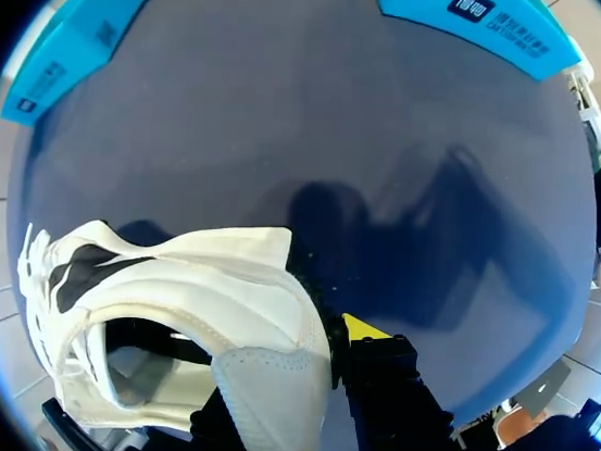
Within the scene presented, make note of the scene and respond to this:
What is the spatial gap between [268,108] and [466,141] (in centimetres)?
21.3

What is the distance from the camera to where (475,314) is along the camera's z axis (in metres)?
0.198

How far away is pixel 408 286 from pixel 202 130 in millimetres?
249

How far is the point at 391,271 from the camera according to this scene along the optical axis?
0.646ft

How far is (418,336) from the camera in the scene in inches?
7.81

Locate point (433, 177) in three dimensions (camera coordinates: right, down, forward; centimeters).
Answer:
(12.9, -4.8, 19.4)

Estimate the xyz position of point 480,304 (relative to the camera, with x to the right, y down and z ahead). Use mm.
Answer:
(212, 94, 198)

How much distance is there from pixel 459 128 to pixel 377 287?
0.642ft

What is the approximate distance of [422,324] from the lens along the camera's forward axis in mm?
198

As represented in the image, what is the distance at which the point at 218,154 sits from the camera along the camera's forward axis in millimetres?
194

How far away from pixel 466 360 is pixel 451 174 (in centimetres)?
23.8

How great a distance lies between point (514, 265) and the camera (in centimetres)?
19.7

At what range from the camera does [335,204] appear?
195 millimetres

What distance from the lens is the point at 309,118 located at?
0.193 m

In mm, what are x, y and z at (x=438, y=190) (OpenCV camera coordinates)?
(135, -36, 194)

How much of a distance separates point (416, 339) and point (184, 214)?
266 millimetres

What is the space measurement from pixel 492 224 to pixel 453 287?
90 millimetres

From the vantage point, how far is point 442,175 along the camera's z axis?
0.194m
